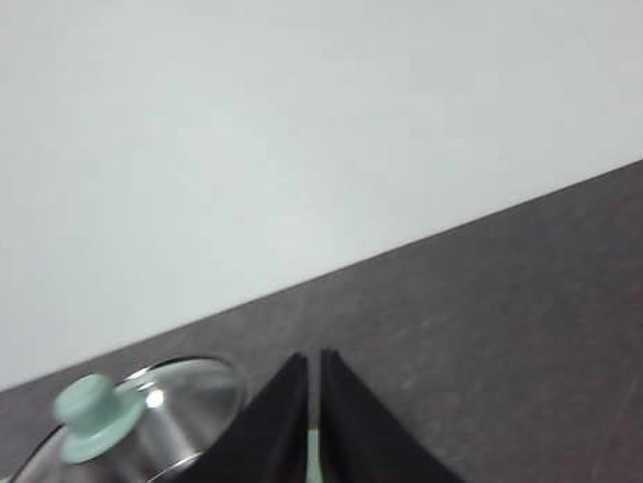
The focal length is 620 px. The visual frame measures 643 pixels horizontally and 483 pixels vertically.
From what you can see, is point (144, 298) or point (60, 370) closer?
point (144, 298)

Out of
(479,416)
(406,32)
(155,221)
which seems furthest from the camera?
(155,221)

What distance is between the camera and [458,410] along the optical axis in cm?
47.4

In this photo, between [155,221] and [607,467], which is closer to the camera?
[607,467]

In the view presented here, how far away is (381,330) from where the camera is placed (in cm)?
62.5

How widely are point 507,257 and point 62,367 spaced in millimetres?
700

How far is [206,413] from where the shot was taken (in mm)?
393

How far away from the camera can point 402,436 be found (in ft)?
0.292

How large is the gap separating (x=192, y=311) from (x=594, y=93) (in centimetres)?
58.1

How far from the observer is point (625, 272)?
1.742ft

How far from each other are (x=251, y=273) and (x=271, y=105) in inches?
9.22

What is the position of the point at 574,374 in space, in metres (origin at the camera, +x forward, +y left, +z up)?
(0.452, -0.180, -0.095)

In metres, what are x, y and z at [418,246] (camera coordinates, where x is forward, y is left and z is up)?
(0.763, -0.119, -0.006)

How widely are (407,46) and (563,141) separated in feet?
0.668

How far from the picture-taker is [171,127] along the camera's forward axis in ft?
2.524

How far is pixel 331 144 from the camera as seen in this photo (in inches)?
29.27

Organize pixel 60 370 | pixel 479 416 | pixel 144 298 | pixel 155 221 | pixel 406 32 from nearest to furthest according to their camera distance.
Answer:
1. pixel 479 416
2. pixel 406 32
3. pixel 155 221
4. pixel 144 298
5. pixel 60 370

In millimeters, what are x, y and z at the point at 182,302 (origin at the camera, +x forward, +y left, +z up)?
(880, 196, -87)

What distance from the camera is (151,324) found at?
90.6 cm

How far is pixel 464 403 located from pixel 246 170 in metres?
0.420

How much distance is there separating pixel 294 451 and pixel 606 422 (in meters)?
0.365

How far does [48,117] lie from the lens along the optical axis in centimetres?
79.2

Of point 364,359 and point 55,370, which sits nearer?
point 364,359
